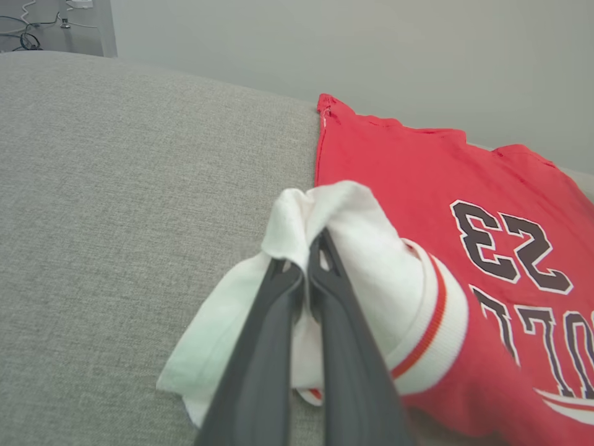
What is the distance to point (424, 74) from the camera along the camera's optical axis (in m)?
0.549

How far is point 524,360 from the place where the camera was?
7.05 inches

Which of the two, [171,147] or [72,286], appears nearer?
[72,286]

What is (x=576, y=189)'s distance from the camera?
36.6 centimetres

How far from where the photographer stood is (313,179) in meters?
0.246

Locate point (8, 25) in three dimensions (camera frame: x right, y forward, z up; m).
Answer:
(-1.138, 1.083, 0.776)

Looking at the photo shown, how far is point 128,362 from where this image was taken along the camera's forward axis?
0.444 feet

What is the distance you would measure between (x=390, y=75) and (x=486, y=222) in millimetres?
405

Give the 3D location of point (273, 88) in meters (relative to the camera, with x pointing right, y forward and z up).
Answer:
(-0.046, 0.586, 0.267)

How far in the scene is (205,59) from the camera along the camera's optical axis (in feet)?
1.835

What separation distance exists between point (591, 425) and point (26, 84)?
48.6 cm

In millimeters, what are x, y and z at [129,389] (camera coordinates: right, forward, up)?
(-73, 130, -72)

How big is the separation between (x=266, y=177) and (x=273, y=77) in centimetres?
42.0

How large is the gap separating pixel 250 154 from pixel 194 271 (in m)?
0.119

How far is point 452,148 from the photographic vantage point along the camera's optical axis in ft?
1.134

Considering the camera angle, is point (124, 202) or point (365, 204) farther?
point (124, 202)

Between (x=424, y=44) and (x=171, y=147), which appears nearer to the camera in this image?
(x=171, y=147)

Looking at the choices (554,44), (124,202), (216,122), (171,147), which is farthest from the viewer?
(554,44)

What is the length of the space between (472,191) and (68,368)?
1.082 feet

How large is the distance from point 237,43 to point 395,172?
0.427 meters

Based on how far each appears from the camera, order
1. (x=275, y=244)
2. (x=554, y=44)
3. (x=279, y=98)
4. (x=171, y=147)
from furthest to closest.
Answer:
(x=554, y=44), (x=279, y=98), (x=171, y=147), (x=275, y=244)

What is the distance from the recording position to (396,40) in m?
0.513

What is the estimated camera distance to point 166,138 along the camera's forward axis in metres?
0.242
